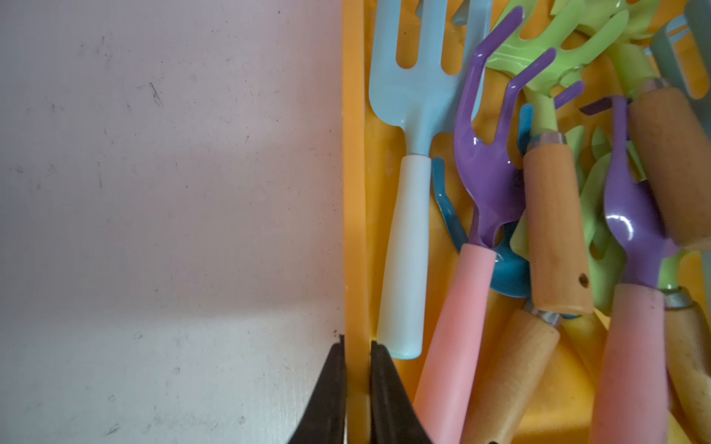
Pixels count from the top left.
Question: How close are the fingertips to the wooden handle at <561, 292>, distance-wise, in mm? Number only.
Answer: 105

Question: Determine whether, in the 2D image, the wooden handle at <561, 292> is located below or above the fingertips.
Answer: above

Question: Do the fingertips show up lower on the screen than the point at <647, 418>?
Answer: no

